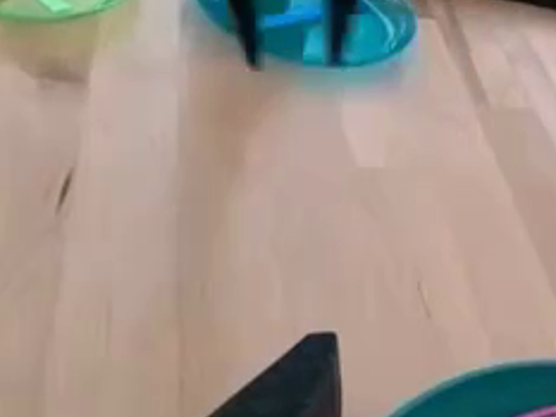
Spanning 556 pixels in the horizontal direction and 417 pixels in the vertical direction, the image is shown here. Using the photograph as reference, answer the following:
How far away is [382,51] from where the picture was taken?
1.699ft

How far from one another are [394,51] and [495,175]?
12.4cm

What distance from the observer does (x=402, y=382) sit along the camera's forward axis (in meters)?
0.32

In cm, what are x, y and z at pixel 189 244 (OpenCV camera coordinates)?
(-3.8, 1.7, 35.8)

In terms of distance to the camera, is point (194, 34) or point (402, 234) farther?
point (194, 34)

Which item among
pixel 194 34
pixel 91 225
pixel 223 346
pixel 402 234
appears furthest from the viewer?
pixel 194 34

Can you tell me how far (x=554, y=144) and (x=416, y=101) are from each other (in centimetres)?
9.5

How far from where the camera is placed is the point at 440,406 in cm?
26.6

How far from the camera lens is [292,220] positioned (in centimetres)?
38.4

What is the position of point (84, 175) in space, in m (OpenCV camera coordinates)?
(-0.089, -0.015, 0.378)

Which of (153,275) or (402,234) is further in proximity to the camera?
(402,234)

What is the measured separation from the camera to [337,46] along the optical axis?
29.4 cm

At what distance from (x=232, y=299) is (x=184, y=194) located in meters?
0.07

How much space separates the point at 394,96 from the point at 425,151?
0.06 m

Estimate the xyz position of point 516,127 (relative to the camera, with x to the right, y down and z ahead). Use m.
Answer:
(0.157, -0.053, 0.494)

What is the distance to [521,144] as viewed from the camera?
0.48 m

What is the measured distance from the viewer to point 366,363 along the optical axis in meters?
0.33

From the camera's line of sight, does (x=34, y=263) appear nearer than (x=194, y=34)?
Yes

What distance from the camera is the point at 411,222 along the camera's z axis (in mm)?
401

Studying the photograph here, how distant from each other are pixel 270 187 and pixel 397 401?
0.445 ft

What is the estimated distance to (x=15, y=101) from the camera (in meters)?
0.41

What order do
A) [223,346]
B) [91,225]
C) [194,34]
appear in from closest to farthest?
[223,346]
[91,225]
[194,34]

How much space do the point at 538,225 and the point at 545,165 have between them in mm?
62
